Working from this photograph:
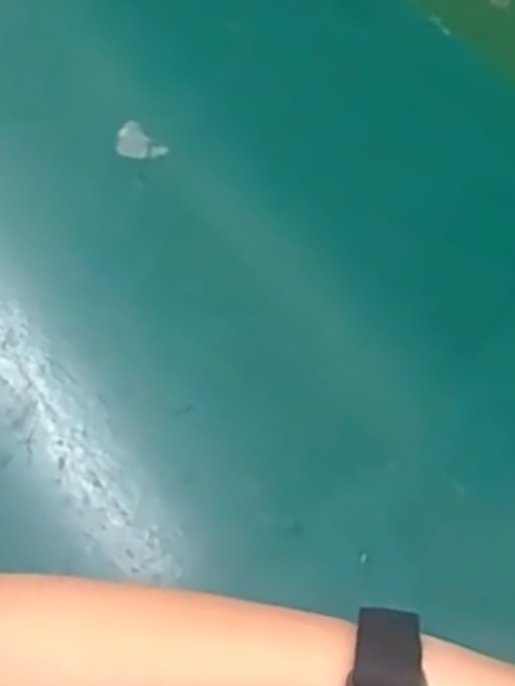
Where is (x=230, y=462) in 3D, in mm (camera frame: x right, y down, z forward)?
(-13, 55, 431)

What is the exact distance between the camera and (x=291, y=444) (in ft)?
1.431

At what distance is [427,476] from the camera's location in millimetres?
426

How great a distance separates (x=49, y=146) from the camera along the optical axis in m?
0.553

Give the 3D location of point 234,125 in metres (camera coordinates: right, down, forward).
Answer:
(-0.013, -0.120, 0.549)

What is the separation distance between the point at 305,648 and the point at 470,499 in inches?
5.19

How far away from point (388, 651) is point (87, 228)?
29.3 centimetres

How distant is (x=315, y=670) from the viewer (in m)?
0.314

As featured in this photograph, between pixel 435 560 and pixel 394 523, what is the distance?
23 mm

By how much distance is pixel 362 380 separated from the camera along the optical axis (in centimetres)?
45.5

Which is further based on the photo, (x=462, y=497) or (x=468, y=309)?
(x=468, y=309)

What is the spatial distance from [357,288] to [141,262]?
0.371ft

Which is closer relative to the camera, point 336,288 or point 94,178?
point 336,288

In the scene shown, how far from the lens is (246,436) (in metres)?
0.439

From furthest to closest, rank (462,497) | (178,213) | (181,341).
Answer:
(178,213), (181,341), (462,497)

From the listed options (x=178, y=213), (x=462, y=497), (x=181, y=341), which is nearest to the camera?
(x=462, y=497)

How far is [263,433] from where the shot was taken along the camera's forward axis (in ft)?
1.442

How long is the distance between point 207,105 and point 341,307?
0.519ft

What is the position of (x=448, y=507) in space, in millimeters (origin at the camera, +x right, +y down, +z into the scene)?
(83, 72, 417)

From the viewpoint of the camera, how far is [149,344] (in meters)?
0.469

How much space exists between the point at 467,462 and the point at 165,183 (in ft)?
0.747

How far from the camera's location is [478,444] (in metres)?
0.437

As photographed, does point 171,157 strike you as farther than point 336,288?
Yes
